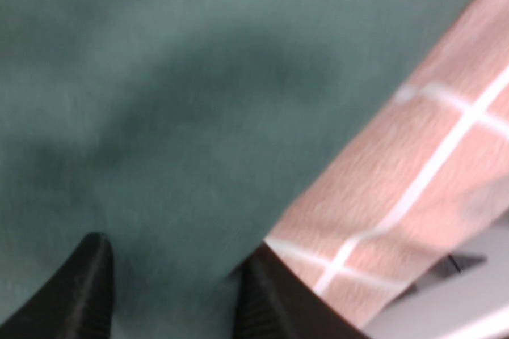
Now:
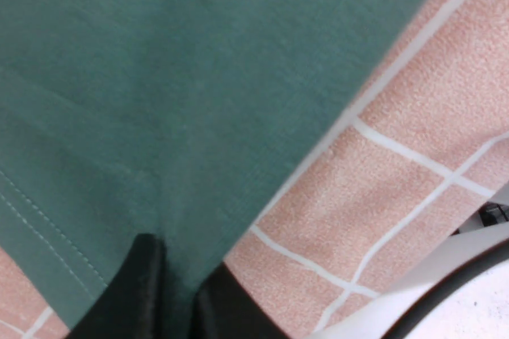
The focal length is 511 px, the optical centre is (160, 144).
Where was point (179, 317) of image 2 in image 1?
on the gripper
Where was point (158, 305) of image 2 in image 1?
on the gripper
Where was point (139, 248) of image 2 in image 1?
on the gripper
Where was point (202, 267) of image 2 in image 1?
on the gripper
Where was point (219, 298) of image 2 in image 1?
on the gripper
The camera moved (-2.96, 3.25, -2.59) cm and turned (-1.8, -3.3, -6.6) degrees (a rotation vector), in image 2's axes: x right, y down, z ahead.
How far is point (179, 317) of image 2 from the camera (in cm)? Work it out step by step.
In image 1: it moves with the camera, so can't triangulate
Estimated depth: about 9.5 cm
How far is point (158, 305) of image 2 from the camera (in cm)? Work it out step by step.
In image 1: it moves with the camera, so can't triangulate
Estimated depth: about 8.7 cm
